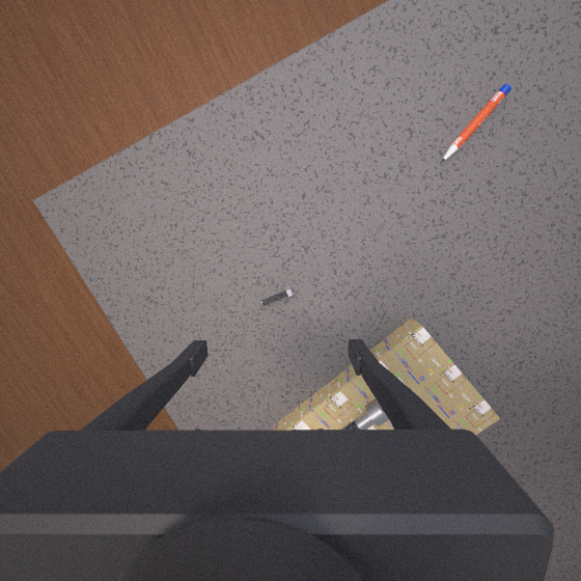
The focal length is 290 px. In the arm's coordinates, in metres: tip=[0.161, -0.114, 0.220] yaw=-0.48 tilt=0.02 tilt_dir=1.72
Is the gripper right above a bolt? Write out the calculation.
Bolt: pixel (278, 296)
Spot straight below the gripper: (286, 291)
Offset right in the picture ≈ -0.009 m
Offset up in the picture ≈ -0.005 m
Picture right, in the arm's axes = (cos(yaw), sin(yaw)) = (cos(-0.48), sin(-0.48)) = (0.887, -0.462)
Picture up, in the arm's axes = (-sin(yaw), cos(yaw)) = (0.462, 0.887)
Move = offset right × picture right + offset up × picture up = -0.009 × (0.887, -0.462) + (-0.005) × (0.462, 0.887) = (-0.010, 0.000) m
Goal = tip + move = (0.161, -0.114) + (-0.010, 0.000) = (0.151, -0.114) m
Distance to move = √((-0.010)² + 0.000²) = 0.010 m
Lined up (within 0.02 m)? 0.010 < 0.02, so yes
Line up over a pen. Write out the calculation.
Pen: pixel (478, 119)
Spot straight below the gripper: (286, 291)
Offset right in the picture ≈ 0.190 m
Offset up in the picture ≈ 0.171 m
Picture right, in the arm's axes = (cos(yaw), sin(yaw)) = (cos(-0.48), sin(-0.48)) = (0.887, -0.462)
Picture up, in the arm's axes = (-sin(yaw), cos(yaw)) = (0.462, 0.887)
Move = offset right × picture right + offset up × picture up = 0.190 × (0.887, -0.462) + 0.171 × (0.462, 0.887) = (0.248, 0.064) m
Goal = tip + move = (0.161, -0.114) + (0.248, 0.064) = (0.409, -0.050) m
Distance to move = √(0.248² + 0.064²) = 0.256 m
Lined up before the move (within 0.02 m)? 0.256 ≥ 0.02, so no
